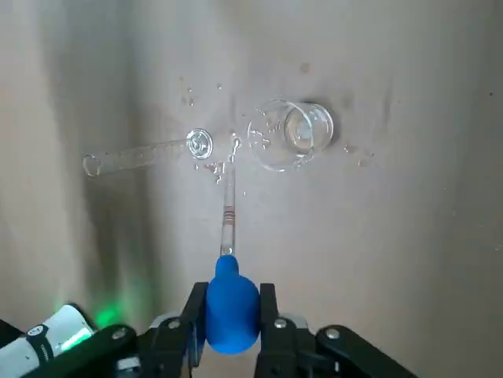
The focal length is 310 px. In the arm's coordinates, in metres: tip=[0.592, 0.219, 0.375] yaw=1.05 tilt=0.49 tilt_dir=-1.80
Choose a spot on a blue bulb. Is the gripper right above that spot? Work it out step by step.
Blue bulb: pixel (232, 312)
Where the gripper would land: (355, 171)
Gap right in the image ≈ 0.013 m, ignoring height (the point only appears left of the landing spot because of the viewpoint)
Gap up in the image ≈ 0.010 m, ignoring height (the point only appears below the landing spot because of the viewpoint)
Image right, in the arm's axes = (cos(yaw), sin(yaw)) = (cos(1.05), sin(1.05)) = (0.498, 0.867)
Image up, in the arm's axes = (-sin(yaw), cos(yaw)) = (-0.867, 0.498)
Move = gap right * image right + gap up * image up = 0.013 * (0.498, 0.867) + 0.010 * (-0.867, 0.498) = (-0.002, 0.016) m
Target = tip + move = (0.592, 0.219) + (-0.002, 0.016) = (0.590, 0.235) m
Distance to move = sqrt((-0.002)^2 + 0.016^2) = 0.016 m
Lined up (within 0.02 m)? 0.016 < 0.02, so yes
